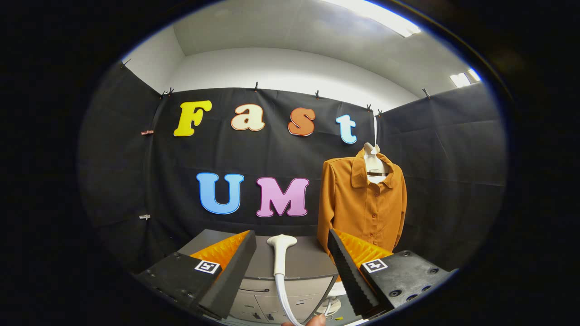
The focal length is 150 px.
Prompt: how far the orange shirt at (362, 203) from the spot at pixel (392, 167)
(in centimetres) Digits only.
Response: 22.4

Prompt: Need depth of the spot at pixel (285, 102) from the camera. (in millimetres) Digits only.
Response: 1039

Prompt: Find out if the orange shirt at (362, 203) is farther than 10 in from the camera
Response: yes

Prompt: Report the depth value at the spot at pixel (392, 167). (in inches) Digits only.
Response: 20.6

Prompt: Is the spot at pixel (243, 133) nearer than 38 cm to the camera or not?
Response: no

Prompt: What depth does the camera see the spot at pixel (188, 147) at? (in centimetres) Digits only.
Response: 83.4

